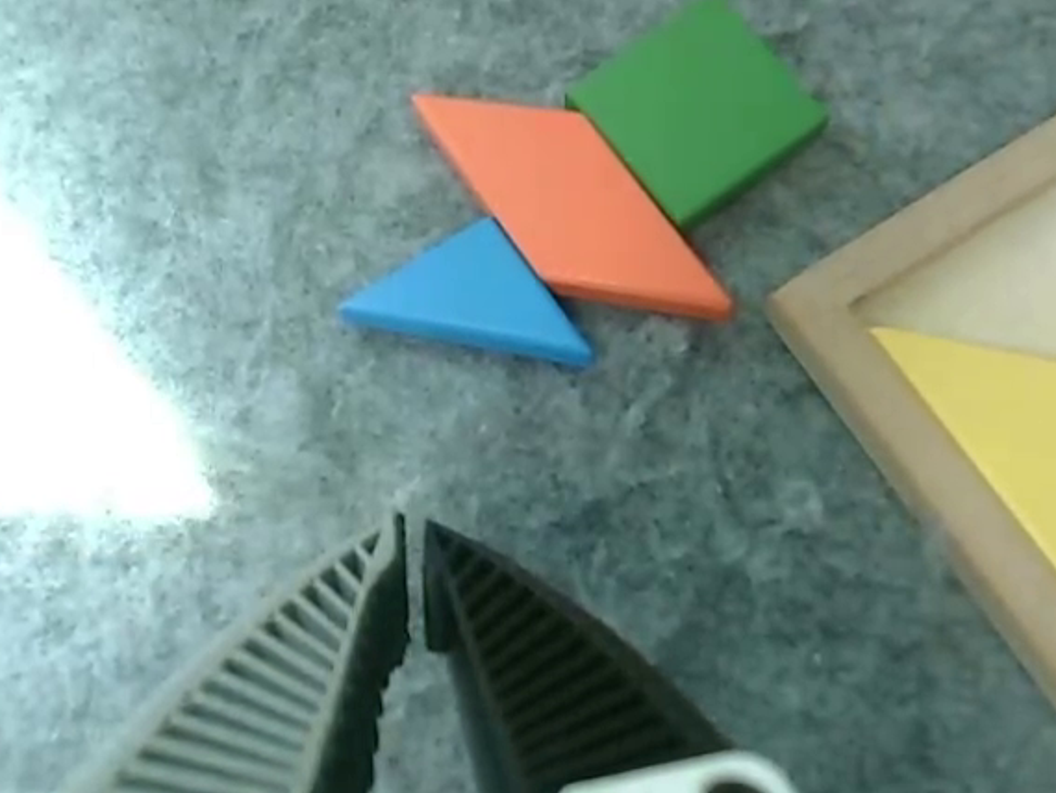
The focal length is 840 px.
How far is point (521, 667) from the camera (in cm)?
9.4
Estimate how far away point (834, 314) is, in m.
0.139
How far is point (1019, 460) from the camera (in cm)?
13.5
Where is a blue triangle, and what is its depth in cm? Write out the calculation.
Location: (469, 299)
Edges: (463, 346), (488, 217)
Apparent size = sqrt((488 - 463)^2 + (346 - 217)^2) = 131 px
Physical size: about 2.3 cm
Distance from the camera = focal length * physical size / apparent size = 840 * 2.3 / 131 = 14.7 cm
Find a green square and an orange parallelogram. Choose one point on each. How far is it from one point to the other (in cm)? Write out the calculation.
Green square: pixel (697, 102), depth: about 14.4 cm
Orange parallelogram: pixel (571, 204), depth: about 14.3 cm
Difference in the image plane: about 2.8 cm
Depth difference = 14.4 - 14.3 = 0.1 cm
Total distance = sqrt(difference in the image plane^2 + depth difference^2) = sqrt(2.8^2 + 0.1^2) = 2.8 cm
